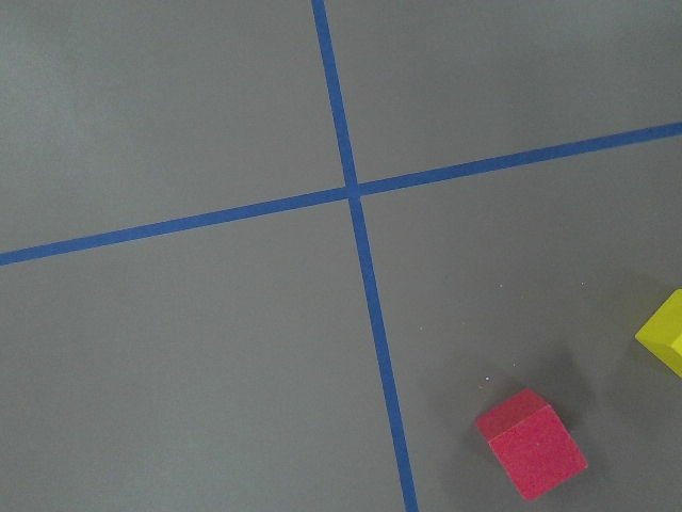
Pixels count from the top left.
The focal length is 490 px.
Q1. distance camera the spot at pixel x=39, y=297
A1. About 0.416 metres

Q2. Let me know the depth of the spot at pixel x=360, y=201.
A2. About 0.402 metres

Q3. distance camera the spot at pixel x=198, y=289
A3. About 0.409 metres

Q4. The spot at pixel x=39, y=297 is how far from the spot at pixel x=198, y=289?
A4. About 0.137 metres

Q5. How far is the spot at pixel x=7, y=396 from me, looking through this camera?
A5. About 0.416 metres

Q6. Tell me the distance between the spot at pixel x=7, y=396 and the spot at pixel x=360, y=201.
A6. About 0.340 metres

